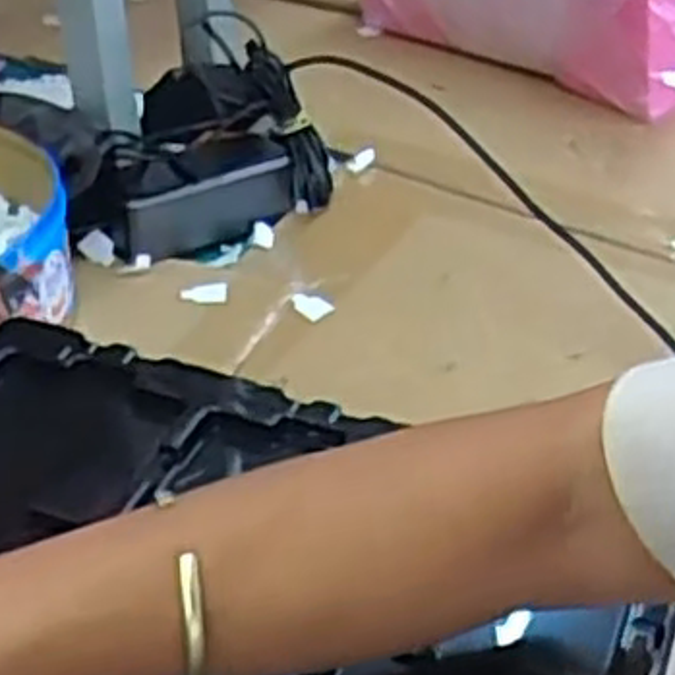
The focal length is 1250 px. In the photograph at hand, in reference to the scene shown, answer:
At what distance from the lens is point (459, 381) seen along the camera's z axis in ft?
2.373

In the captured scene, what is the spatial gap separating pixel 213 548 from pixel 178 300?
417 mm

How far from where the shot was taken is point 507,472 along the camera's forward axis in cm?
39.6

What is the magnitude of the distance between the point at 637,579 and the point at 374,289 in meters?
0.417

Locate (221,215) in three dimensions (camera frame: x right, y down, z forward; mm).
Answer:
(-77, -81, 834)

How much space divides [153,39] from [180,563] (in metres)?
0.849

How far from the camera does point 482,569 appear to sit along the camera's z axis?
1.319ft

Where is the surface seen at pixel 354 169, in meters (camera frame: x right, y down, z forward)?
(0.013, -0.123, 0.910)

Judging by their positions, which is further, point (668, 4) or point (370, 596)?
point (668, 4)

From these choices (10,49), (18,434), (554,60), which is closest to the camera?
(18,434)

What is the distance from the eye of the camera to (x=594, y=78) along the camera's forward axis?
949mm

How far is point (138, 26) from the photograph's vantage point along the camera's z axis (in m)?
1.146

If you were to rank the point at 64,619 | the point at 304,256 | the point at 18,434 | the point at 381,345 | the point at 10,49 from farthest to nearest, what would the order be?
the point at 10,49
the point at 304,256
the point at 381,345
the point at 18,434
the point at 64,619

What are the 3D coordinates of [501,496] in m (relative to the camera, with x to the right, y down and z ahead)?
(0.052, 0.050, 0.395)

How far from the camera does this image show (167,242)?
0.819 meters

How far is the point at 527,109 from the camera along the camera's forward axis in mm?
962

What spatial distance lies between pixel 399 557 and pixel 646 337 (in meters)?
0.384

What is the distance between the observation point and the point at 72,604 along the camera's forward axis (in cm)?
37.3

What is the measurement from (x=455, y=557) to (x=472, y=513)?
0.052ft

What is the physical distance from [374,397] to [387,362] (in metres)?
0.031

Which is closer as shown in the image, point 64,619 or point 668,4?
point 64,619

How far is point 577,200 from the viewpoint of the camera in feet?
2.842
